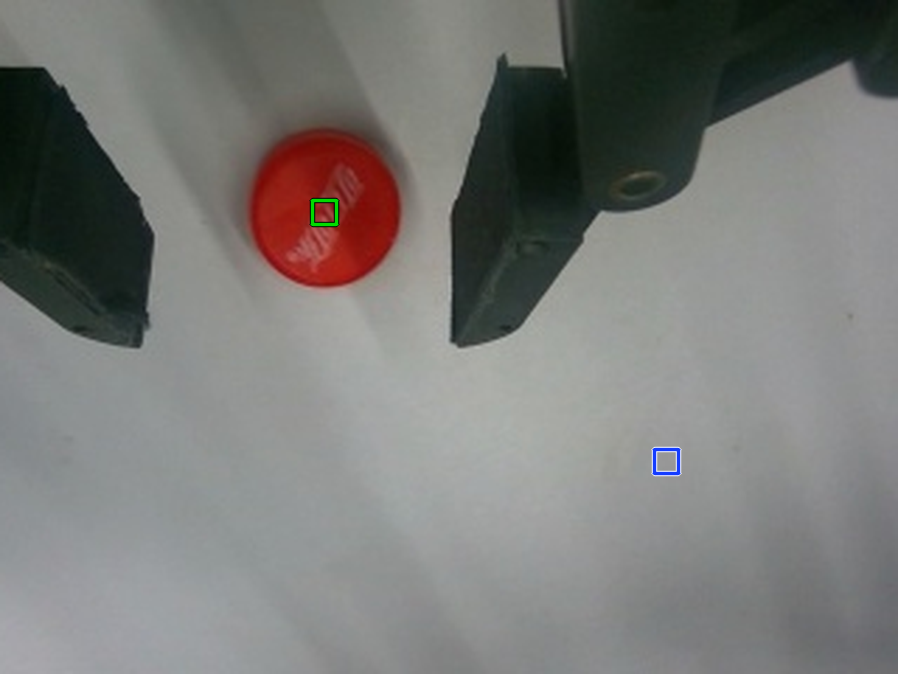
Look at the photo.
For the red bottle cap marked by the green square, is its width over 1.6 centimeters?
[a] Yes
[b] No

[a] Yes

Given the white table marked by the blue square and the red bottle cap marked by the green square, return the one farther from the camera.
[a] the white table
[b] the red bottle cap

[a] the white table

